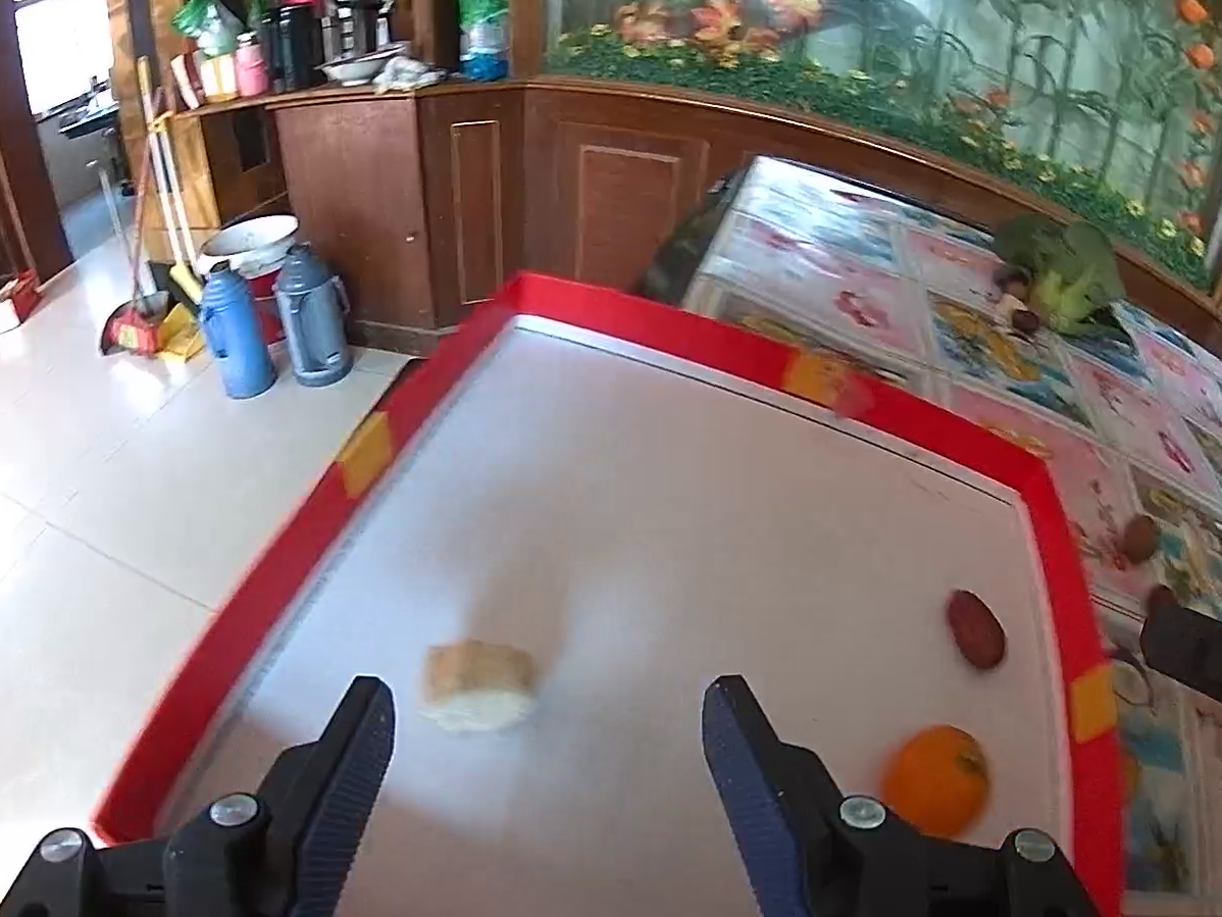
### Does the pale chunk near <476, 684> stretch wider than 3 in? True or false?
False.

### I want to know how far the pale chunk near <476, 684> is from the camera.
The depth is 5.7 in.

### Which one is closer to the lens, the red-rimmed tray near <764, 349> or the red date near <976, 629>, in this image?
The red date is closer.

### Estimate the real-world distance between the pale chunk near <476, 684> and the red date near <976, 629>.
Best guess: 6.6 in.

